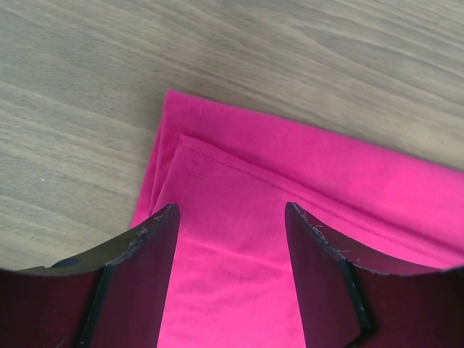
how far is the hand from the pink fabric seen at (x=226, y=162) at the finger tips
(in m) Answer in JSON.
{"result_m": 0.028}
